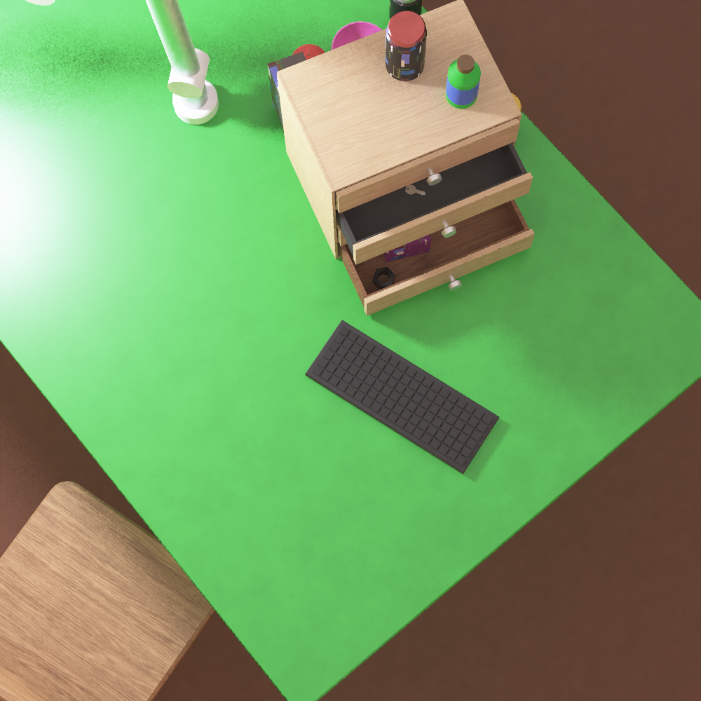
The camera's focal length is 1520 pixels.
the bottle span across (m): 0.05
true width of the jar at (x=405, y=45) (m): 0.07
distance from camera to the bottle (m): 2.62
true distance the jar at (x=405, y=45) to the bottle at (x=463, y=82) (m): 0.12
